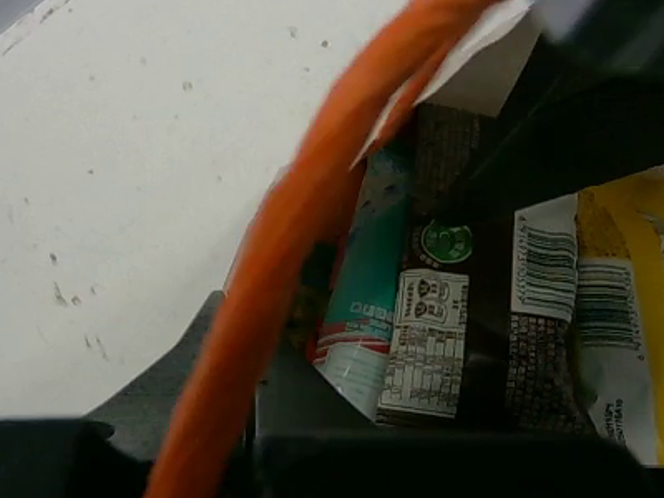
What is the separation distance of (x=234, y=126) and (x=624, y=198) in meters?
0.303

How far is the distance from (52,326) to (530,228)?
1.168 feet

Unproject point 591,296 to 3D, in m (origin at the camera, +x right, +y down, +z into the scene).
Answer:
(0.082, 0.015, 0.213)

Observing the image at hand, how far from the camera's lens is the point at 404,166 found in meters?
0.227

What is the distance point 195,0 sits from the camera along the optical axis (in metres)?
0.506

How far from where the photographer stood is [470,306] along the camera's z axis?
0.649 feet

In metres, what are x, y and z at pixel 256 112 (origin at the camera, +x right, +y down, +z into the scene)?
(-0.056, -0.101, 0.472)

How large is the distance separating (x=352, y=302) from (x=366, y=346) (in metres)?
0.015

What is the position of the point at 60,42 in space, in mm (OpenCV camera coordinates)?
(-224, -171, 511)

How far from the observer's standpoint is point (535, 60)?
5.62 inches

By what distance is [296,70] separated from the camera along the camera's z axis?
47.8 centimetres

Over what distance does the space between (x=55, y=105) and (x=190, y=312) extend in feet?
0.686

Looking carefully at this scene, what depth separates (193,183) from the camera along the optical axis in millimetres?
462

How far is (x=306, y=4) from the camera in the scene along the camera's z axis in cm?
49.3

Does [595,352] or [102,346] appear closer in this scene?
[595,352]

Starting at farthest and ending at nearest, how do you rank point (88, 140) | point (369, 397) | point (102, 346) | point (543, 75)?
point (88, 140)
point (102, 346)
point (369, 397)
point (543, 75)

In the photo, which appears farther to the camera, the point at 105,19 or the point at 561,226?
the point at 105,19

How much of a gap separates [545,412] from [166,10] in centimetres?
44.3

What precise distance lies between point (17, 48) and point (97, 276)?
22.0 centimetres

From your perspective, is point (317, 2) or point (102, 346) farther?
point (317, 2)

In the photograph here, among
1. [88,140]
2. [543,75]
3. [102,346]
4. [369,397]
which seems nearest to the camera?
[543,75]

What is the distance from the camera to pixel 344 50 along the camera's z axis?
478 mm

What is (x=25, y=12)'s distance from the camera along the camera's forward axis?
0.526 m
